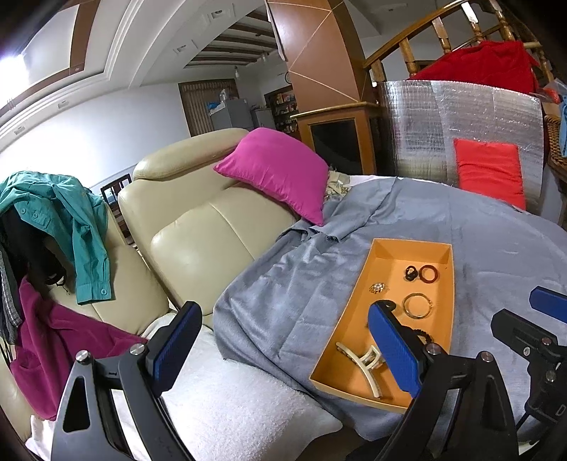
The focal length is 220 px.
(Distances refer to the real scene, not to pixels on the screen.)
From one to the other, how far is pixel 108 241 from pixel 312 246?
2.249 feet

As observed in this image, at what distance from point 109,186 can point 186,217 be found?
1786mm

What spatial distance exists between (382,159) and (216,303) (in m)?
1.146

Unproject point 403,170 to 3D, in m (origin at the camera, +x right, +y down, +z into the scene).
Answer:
(0.711, -0.432, 1.087)

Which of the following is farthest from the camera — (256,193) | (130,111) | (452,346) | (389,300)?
(130,111)

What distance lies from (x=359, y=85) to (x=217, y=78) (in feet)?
15.203

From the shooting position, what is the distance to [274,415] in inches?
11.41

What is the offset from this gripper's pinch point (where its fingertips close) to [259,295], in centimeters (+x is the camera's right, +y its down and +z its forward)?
(-6.0, 9.8, 40.8)

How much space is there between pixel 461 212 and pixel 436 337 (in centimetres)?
56.9

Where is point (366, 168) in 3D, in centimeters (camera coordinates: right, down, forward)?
(43.8, -39.3, 103.2)

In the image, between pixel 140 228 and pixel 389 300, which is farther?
pixel 140 228

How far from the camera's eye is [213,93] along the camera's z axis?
379.5 cm

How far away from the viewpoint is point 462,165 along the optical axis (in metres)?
0.751

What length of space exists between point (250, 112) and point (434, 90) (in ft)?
13.947

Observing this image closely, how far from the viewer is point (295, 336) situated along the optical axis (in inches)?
16.60

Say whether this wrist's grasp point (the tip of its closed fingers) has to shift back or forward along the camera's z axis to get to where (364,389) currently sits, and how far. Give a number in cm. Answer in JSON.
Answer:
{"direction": "forward", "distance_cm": 14.5}

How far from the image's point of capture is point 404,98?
834 millimetres

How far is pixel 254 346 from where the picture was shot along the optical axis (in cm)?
42.7

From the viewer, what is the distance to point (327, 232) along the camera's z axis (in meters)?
0.679

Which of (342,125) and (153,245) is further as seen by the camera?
(342,125)

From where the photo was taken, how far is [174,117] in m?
3.338

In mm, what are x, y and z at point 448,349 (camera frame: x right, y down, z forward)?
(249, 159, 226)

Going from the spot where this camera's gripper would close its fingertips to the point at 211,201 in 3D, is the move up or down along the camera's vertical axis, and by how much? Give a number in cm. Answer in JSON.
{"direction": "up", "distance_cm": 17.1}

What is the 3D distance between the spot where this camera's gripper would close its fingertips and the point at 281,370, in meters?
0.333

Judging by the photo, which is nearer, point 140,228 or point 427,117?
point 140,228

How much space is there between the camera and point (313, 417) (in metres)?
0.305

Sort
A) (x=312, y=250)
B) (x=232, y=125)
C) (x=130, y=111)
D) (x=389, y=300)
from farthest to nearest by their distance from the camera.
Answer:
1. (x=232, y=125)
2. (x=130, y=111)
3. (x=312, y=250)
4. (x=389, y=300)
